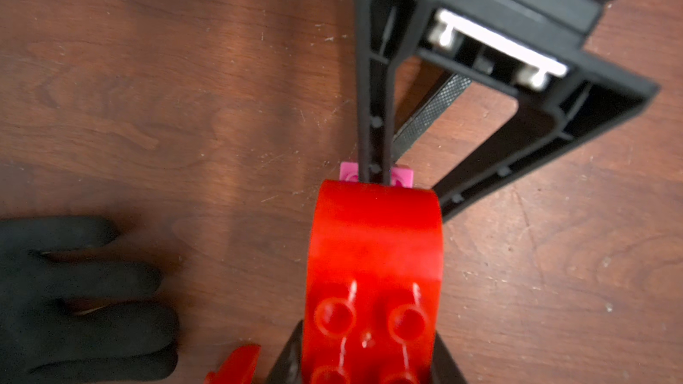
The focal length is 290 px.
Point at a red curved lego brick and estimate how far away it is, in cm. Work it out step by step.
Pixel: (372, 289)
Endpoints: (306, 290), (439, 300)
Span in the image = sqrt((439 - 306)^2 + (300 - 290)^2) = 133 px
Physical span: about 3.1 cm
Distance = focal length * physical span / span in the image = 290 * 3.1 / 133 = 6.8 cm
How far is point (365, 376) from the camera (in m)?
0.07
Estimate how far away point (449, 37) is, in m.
0.07
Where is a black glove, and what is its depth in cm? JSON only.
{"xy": [47, 298], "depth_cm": 15.8}
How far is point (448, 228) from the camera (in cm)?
16.6
